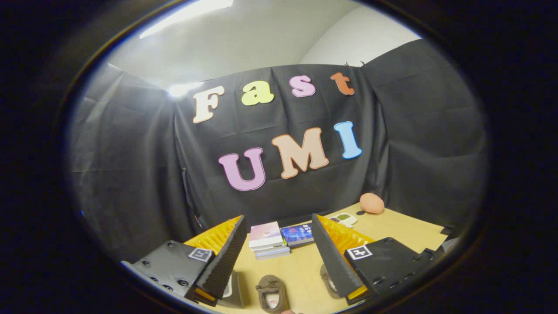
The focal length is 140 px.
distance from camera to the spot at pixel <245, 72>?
94.1 centimeters
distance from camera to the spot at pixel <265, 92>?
95.2 centimeters
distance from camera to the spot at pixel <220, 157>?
94.0 centimeters
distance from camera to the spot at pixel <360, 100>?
103.7 centimeters
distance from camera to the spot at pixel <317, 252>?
49.5 centimeters
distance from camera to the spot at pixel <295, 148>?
98.0 centimeters
